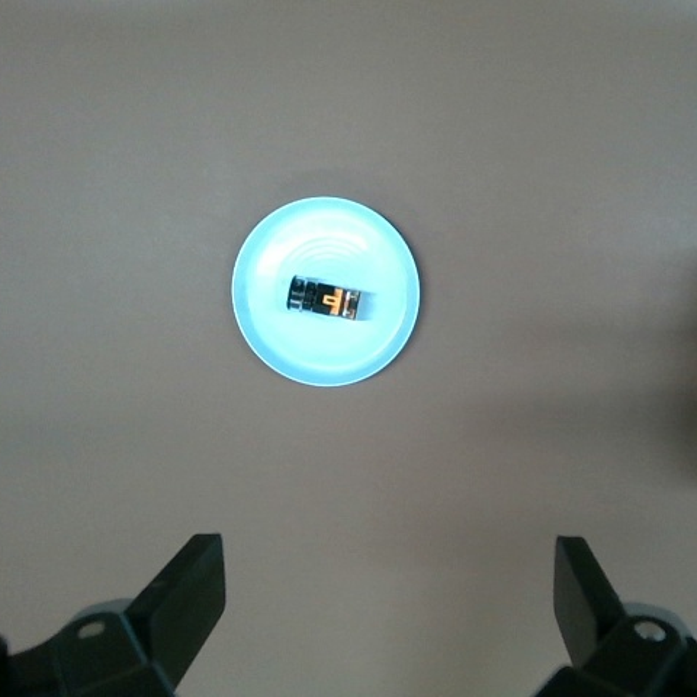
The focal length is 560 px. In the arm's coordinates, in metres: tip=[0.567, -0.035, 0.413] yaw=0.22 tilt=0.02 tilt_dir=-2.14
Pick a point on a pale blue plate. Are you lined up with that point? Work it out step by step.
Pale blue plate: at (330, 240)
Where the gripper would land: (419, 374)
Error right in the image ≈ -0.085 m
Error up in the image ≈ 0.137 m
Image right, in the arm's axes = (cos(yaw), sin(yaw)) = (cos(0.22), sin(0.22)) = (0.976, 0.218)
Image up, in the arm's axes = (-sin(yaw), cos(yaw)) = (-0.218, 0.976)
Move = error right × image right + error up × image up = -0.085 × (0.976, 0.218) + 0.137 × (-0.218, 0.976) = (-0.113, 0.115) m
New position = tip + move = (0.567, -0.035) + (-0.113, 0.115) = (0.454, 0.080) m
Length of the move = √((-0.113)² + 0.115²) = 0.161 m
Lined up (within 0.02 m)? 0.161 ≥ 0.02, so no
